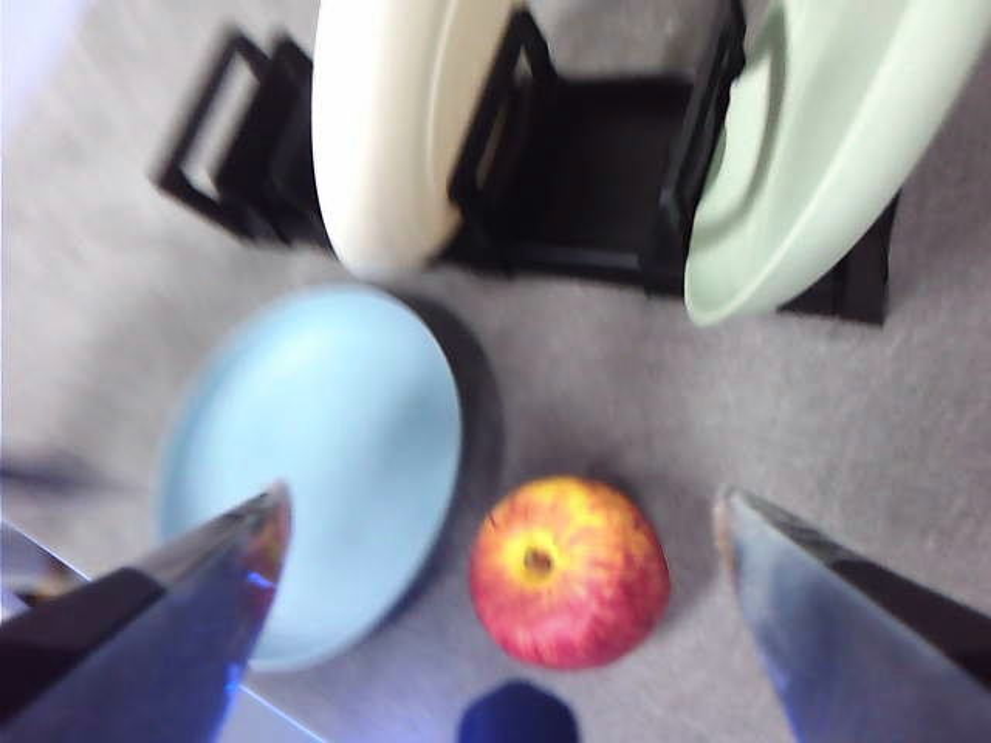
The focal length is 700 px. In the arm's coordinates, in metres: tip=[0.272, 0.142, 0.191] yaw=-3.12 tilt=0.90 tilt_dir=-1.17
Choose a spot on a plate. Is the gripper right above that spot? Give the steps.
Plate: pixel (329, 398)
Going straight down, the gripper lands at: (692, 611)
Gap right in the picture ≈ -0.191 m
Gap up in the picture ≈ 0.123 m
Picture right, in the arm's axes = (cos(yaw), sin(yaw)) = (cos(-3.12), sin(-3.12)) = (-1.000, -0.022)
Picture up, in the arm's axes = (-sin(yaw), cos(yaw)) = (0.022, -1.000)
Move = gap right * picture right + gap up * picture up = -0.191 * (-1.000, -0.022) + 0.123 * (0.022, -1.000) = (0.194, -0.119) m
Target = tip + move = (0.272, 0.142) + (0.194, -0.119) = (0.466, 0.023) m
Length of the move = sqrt(0.194^2 + (-0.119)^2) = 0.228 m
Lined up (within 0.02 m)? 0.228 >= 0.02, so no
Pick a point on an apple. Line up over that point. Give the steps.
Apple: pixel (569, 565)
Going straight down, the gripper lands at: (692, 611)
Gap right in the picture ≈ -0.029 m
Gap up in the picture ≈ 0.009 m
Picture right, in the arm's axes = (cos(yaw), sin(yaw)) = (cos(-3.12), sin(-3.12)) = (-1.000, -0.022)
Picture up, in the arm's axes = (-sin(yaw), cos(yaw)) = (0.022, -1.000)
Move = gap right * picture right + gap up * picture up = -0.029 * (-1.000, -0.022) + 0.009 * (0.022, -1.000) = (0.029, -0.008) m
Target = tip + move = (0.272, 0.142) + (0.029, -0.008) = (0.301, 0.134) m
Length of the move = sqrt(0.029^2 + (-0.008)^2) = 0.030 m
Already lined up (within 0.02 m)? 0.030 >= 0.02, so no
